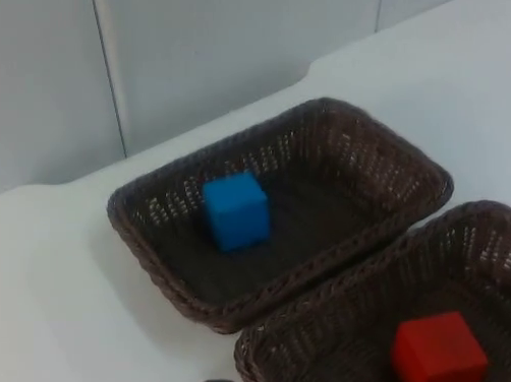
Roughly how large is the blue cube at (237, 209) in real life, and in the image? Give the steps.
Real size ≈ 6.8 cm
Edge pixels: (229, 177), (247, 244)
Apparent size = √((247 - 229)² + (244 - 177)²) = 69 px
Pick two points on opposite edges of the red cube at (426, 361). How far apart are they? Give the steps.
Real size ≈ 6.6 cm
Edge pixels: (395, 369), (482, 349)
Apparent size = √((482 - 395)² + (369 - 349)²) = 89 px
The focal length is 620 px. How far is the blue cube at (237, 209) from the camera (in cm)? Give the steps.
Depth = focal length · real size / apparent size = 620 · 6.8 / 69 = 61.1 cm
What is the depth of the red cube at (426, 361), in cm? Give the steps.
Depth = focal length · real size / apparent size = 620 · 6.6 / 89 = 46.0 cm
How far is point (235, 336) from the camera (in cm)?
56.6
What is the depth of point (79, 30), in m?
0.648
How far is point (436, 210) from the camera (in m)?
0.567
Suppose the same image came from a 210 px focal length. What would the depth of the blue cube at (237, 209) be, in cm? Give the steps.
Depth = focal length · real size / apparent size = 210 · 6.8 / 69 = 20.7 cm
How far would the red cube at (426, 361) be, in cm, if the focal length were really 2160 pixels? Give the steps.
Depth = focal length · real size / apparent size = 2160 · 6.6 / 89 = 160.2 cm
